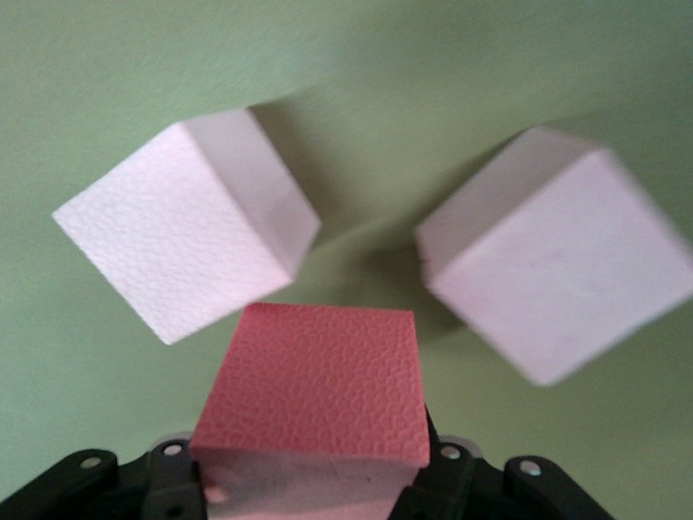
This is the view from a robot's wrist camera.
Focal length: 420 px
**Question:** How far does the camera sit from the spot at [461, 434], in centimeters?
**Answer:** 23.9 cm

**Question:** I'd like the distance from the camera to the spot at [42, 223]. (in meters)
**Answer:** 0.207 m

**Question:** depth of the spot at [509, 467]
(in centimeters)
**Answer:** 11.1 cm

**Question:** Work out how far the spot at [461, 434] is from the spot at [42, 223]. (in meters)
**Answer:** 0.249 m

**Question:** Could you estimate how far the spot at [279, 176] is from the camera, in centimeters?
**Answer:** 17.5 cm

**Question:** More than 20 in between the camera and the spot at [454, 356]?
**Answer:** no

